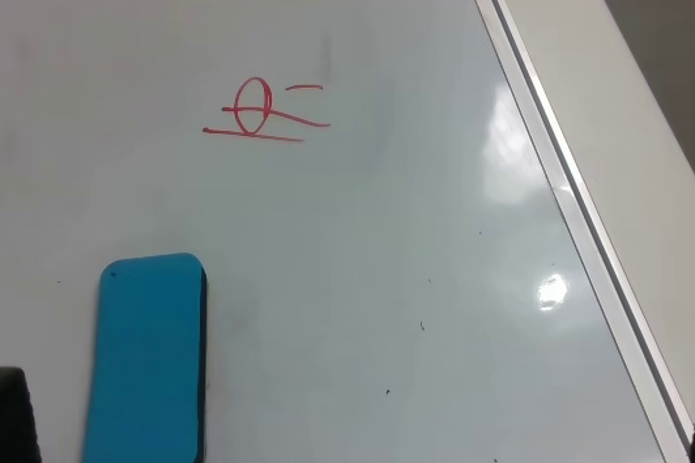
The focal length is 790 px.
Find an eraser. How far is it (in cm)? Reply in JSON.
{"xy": [146, 369], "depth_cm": 37.3}
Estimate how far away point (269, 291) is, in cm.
40.9
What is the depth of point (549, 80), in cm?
48.6
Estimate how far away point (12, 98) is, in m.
0.503
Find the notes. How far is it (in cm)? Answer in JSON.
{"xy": [264, 110], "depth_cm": 48.7}
